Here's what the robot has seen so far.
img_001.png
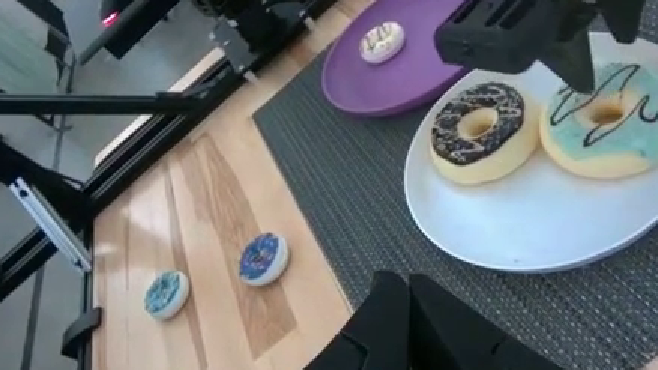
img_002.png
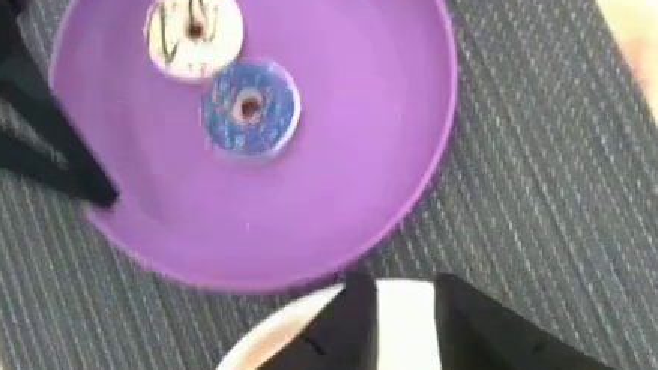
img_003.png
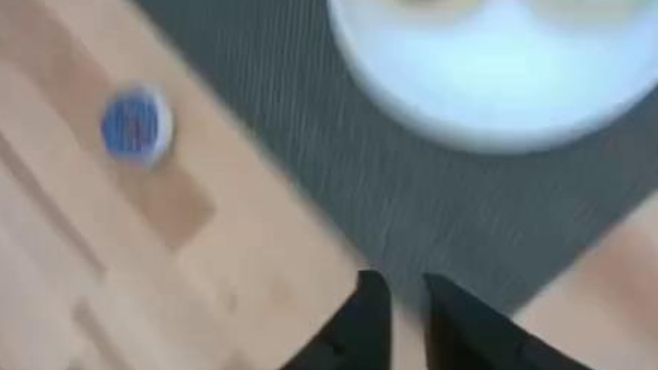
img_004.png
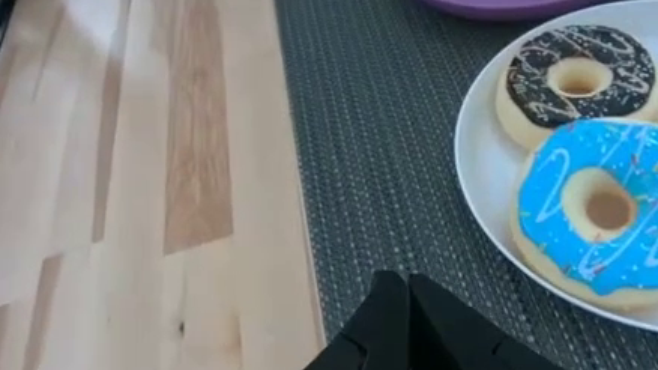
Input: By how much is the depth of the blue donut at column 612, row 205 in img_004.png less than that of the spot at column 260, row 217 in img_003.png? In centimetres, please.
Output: 11.0 centimetres
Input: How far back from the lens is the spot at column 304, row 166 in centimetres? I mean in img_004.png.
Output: ~30.6 centimetres
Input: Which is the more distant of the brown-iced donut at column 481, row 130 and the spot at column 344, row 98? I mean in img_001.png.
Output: The spot at column 344, row 98
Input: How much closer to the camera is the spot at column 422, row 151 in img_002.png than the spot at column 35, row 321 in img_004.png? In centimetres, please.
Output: 7.5 centimetres
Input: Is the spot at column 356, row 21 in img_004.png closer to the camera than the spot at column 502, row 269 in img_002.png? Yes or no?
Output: No
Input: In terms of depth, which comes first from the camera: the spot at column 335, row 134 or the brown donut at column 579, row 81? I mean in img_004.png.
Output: The brown donut at column 579, row 81
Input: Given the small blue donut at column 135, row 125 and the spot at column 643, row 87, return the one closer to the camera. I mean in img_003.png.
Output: The spot at column 643, row 87
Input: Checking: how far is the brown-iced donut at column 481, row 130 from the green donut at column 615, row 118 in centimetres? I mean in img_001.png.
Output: ~8.6 centimetres
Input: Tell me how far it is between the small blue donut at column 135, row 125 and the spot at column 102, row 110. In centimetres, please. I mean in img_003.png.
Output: ~4.4 centimetres
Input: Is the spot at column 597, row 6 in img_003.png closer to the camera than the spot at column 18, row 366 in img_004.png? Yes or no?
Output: Yes
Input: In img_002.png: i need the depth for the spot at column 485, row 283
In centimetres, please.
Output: ~22.8 centimetres
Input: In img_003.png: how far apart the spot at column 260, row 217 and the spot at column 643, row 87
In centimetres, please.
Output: ~22.4 centimetres
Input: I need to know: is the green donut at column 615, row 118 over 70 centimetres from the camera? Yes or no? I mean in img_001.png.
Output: No
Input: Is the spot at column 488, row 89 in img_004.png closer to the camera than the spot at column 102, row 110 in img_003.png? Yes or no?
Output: Yes
